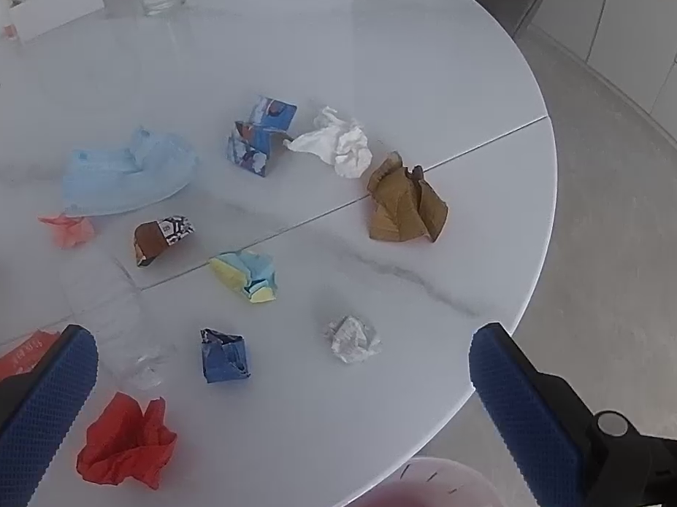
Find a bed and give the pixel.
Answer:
not in this picture
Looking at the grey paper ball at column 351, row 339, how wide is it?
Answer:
approx. 37 millimeters
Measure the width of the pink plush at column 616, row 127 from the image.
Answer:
no pink plush visible
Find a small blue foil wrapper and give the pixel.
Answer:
column 226, row 355
